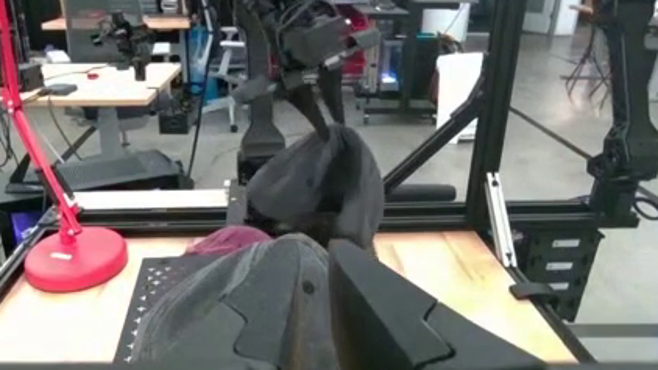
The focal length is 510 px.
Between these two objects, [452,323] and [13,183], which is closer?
[452,323]

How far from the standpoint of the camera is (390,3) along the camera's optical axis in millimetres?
3797

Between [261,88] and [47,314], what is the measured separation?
1.370 ft

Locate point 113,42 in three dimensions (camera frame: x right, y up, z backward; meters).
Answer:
(-1.056, 0.694, -2.347)

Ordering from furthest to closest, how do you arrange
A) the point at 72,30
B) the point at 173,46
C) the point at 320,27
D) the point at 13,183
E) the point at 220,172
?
the point at 173,46
the point at 220,172
the point at 72,30
the point at 13,183
the point at 320,27

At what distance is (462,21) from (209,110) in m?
2.10

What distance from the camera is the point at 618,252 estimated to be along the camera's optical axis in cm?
269.9

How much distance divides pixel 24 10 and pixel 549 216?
380.3cm

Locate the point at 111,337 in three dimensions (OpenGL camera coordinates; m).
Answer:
(-0.272, -0.191, -0.603)

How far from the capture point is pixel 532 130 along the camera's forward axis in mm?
4062

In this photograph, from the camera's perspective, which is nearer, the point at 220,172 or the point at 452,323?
the point at 452,323

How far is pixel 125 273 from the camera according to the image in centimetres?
72.8

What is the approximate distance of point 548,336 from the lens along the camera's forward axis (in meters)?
0.66

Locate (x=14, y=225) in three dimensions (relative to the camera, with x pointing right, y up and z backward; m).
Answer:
(-0.848, -0.110, -1.270)

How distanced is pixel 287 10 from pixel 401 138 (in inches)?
130.68

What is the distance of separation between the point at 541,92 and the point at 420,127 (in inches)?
67.79

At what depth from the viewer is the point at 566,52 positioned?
208.55 inches

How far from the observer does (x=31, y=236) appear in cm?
76.0

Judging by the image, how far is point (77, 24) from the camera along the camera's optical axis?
2.53 m

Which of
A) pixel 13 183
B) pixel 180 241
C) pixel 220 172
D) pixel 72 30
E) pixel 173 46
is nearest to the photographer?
pixel 180 241

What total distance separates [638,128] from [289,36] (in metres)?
0.65

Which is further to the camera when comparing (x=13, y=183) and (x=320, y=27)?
(x=13, y=183)

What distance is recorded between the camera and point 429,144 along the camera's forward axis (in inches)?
32.22
